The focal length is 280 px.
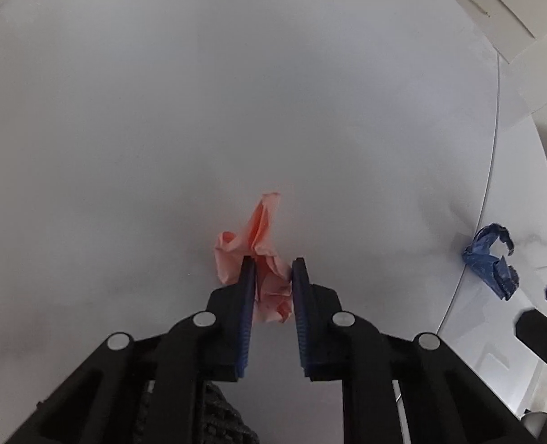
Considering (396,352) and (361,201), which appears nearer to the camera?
(396,352)

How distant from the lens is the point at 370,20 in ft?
0.651

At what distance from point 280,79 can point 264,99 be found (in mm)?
21

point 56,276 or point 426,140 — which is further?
point 426,140

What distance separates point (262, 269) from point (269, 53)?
145 millimetres

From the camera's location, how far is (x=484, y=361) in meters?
0.156

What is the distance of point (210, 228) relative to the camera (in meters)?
0.138

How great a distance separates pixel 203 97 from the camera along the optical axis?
5.95 inches

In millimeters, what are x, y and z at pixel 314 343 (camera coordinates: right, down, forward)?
(12, 36, 77)

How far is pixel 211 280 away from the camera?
0.134 m

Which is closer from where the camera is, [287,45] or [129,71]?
[129,71]

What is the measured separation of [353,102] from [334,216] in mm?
83

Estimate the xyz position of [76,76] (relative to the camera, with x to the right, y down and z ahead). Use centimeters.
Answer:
(-13.8, -9.9, 13.7)

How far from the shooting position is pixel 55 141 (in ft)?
0.420

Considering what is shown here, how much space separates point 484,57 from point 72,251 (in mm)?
477

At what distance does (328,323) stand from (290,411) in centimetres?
8.5

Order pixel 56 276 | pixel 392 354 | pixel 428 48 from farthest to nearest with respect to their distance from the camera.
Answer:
1. pixel 428 48
2. pixel 56 276
3. pixel 392 354

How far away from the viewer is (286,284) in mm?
124

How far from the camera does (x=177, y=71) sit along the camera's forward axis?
0.152 metres

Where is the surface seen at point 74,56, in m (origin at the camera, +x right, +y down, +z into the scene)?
(-0.150, -0.121, 0.139)

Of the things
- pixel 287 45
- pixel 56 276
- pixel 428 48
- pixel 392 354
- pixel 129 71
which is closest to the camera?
pixel 392 354

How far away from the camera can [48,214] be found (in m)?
0.121

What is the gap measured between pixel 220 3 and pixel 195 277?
208 mm
